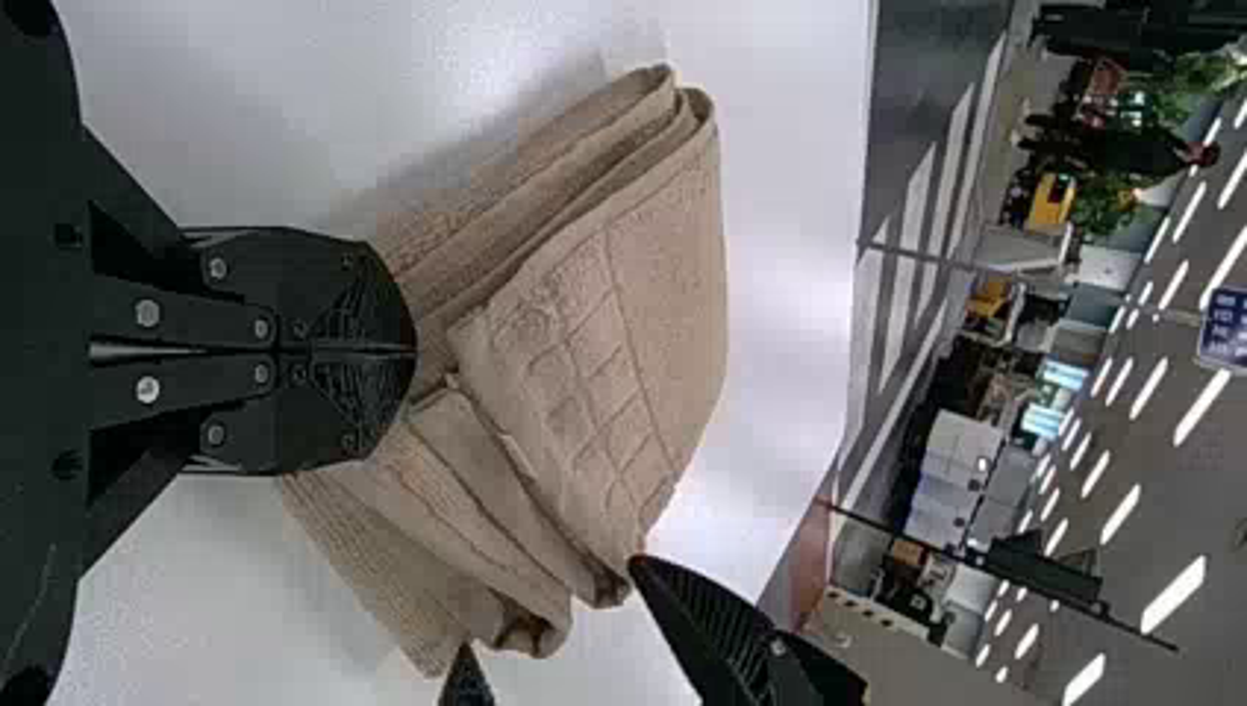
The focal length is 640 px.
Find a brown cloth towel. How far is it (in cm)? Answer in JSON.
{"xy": [557, 260], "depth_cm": 21.7}
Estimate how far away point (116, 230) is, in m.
0.108
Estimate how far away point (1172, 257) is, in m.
6.857
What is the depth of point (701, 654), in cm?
22.5
